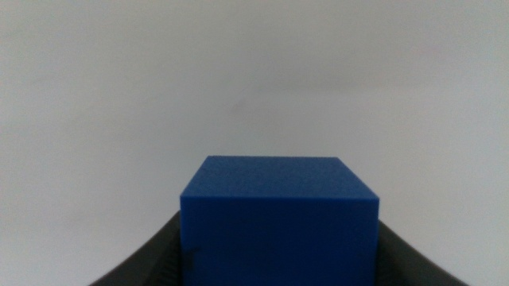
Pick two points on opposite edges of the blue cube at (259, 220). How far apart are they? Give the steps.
Real size: about 5.6 cm
Edge pixels: (181, 220), (377, 220)
Apparent size = 377 - 181 = 196 px
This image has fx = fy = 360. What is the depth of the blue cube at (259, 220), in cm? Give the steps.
Depth = focal length * real size / apparent size = 360 * 5.6 / 196 = 10.3 cm
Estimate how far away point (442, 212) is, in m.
0.24
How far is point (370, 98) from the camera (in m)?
0.23
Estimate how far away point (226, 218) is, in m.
0.10
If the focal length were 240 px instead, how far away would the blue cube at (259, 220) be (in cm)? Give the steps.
Depth = focal length * real size / apparent size = 240 * 5.6 / 196 = 6.9 cm
